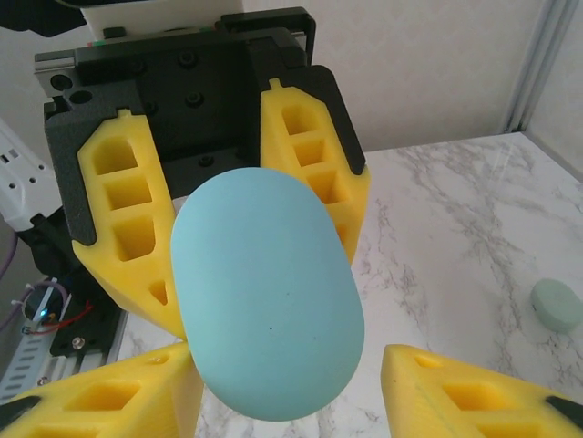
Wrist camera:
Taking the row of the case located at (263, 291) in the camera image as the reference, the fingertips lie below it.
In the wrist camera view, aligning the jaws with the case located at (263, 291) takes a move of 6 mm left and 25 mm up.
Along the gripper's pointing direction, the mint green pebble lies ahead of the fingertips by 250 mm.
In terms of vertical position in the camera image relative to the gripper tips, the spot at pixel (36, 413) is further down.
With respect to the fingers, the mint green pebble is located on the right.
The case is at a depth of 78 mm.
